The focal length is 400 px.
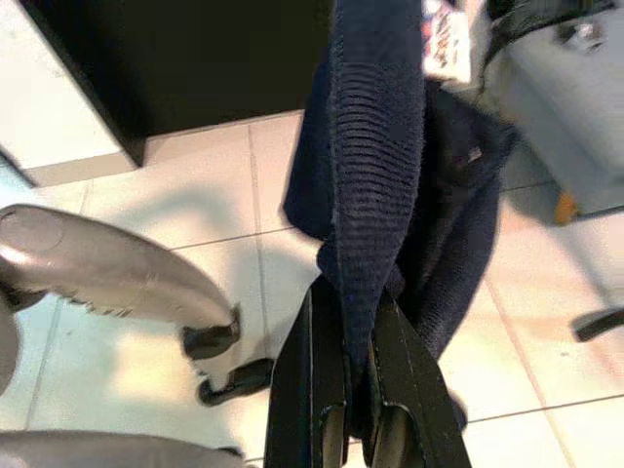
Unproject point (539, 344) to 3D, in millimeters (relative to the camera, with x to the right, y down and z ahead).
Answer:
(486, 249, 831)

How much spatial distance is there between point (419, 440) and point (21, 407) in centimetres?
110.3

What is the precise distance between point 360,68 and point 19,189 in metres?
1.525

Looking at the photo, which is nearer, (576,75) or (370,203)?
(370,203)

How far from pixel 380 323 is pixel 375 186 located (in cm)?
2.6

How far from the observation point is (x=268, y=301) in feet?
3.111

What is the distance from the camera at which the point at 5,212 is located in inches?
13.27

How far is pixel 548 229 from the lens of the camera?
0.976 meters

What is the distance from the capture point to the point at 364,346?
7.4cm

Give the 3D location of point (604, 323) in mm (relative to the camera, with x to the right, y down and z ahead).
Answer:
(575, 188, 767)

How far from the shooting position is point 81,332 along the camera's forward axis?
3.127 ft

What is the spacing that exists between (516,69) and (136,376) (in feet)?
3.665

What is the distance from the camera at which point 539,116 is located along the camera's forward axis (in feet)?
2.924

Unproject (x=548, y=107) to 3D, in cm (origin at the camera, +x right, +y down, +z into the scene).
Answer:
(51.7, -26.1, 85.3)

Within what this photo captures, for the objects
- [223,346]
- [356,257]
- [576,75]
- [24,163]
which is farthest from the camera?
[24,163]

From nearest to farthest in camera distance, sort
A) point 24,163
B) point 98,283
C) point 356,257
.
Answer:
point 356,257 < point 98,283 < point 24,163

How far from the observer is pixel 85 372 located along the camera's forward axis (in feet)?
2.938

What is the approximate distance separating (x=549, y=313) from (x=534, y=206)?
0.295 meters

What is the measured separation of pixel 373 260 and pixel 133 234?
0.411 m

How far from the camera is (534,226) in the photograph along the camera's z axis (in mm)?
983

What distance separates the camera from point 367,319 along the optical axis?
7.5 centimetres

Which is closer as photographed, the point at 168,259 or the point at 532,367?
the point at 168,259
